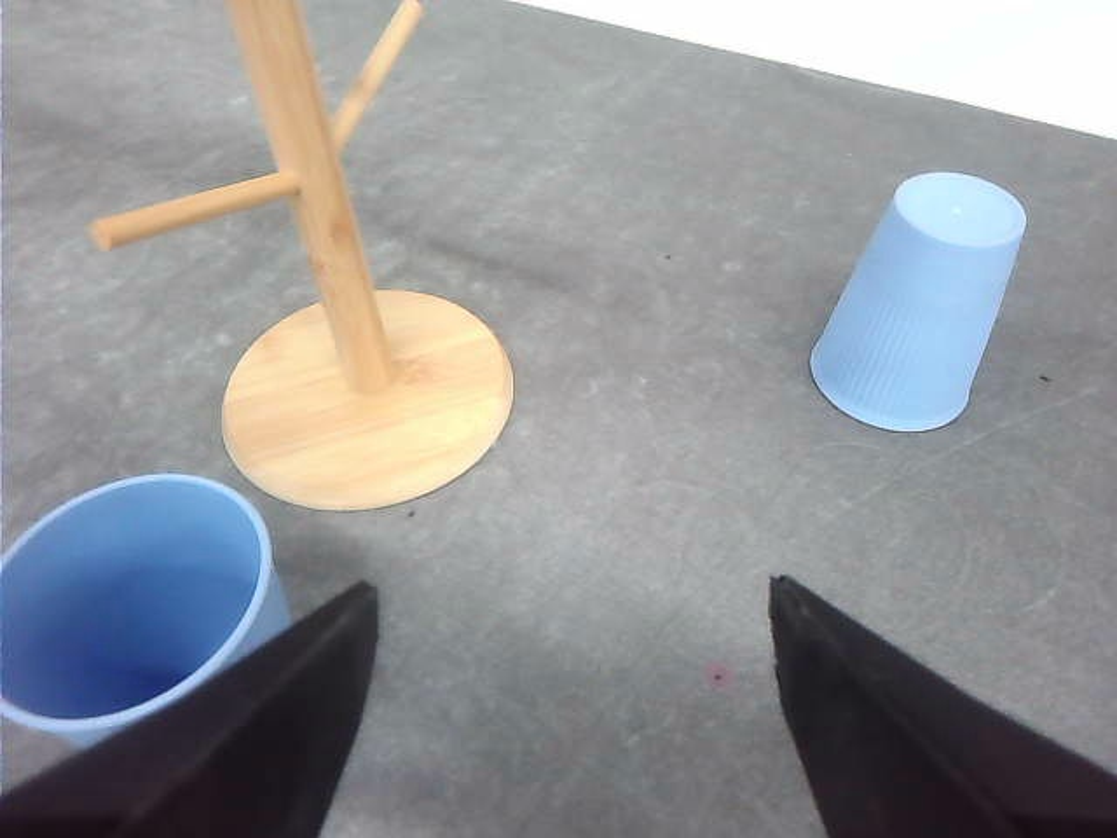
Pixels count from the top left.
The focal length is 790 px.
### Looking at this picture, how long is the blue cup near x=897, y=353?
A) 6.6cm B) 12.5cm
B)

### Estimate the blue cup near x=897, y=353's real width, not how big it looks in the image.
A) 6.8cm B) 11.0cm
A)

